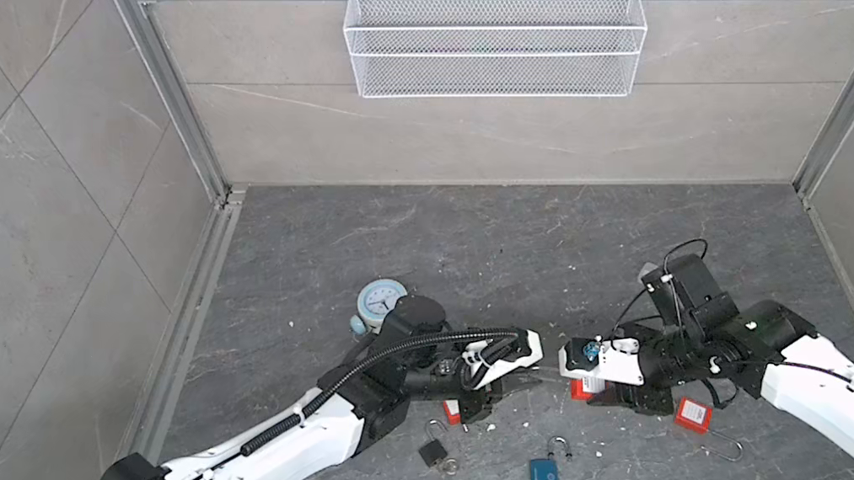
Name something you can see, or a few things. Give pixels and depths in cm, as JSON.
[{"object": "white wire mesh basket", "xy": [436, 38], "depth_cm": 91.9}, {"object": "small black padlock", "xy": [433, 451], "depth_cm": 89.3}]
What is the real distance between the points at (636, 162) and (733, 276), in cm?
29.3
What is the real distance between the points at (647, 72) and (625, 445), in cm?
61.8
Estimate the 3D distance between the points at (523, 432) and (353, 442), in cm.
38.3
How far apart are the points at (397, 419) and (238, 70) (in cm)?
72.0
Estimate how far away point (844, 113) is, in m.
1.11
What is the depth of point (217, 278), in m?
1.10
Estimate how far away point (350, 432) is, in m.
0.58
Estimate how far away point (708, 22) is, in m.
1.00
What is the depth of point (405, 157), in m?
1.22
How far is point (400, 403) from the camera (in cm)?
63.9
